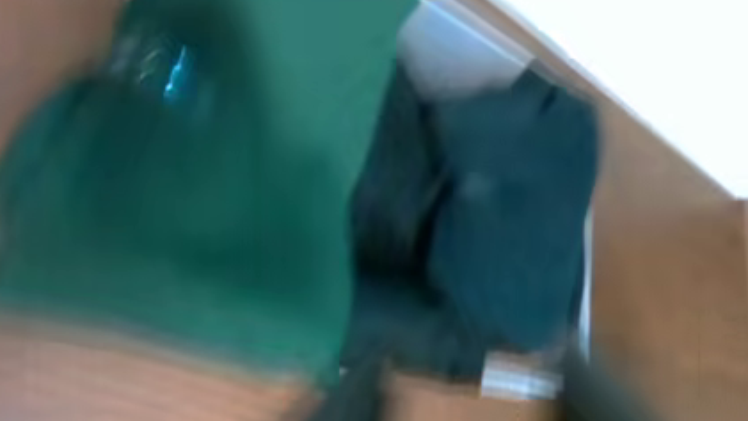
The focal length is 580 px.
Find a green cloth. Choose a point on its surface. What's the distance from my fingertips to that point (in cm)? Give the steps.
Where the fingertips would meet: at (451, 356), depth ≈ 9.5 cm
Green cloth: at (175, 176), depth ≈ 26.6 cm
Forward = object depth - fingertip depth = 26.6 - 9.5 = 17.1 cm
Right of the fingertips ≈ -13.0 cm
Down from the fingertips ≈ -2.3 cm
Distance = sqrt(forward^2 + right^2 + down^2) = sqrt(17.1^2 + (-13.0)^2 + (-2.3)^2) = 21.6 cm
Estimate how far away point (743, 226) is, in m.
1.079
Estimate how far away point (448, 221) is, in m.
0.410
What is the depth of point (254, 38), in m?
0.299
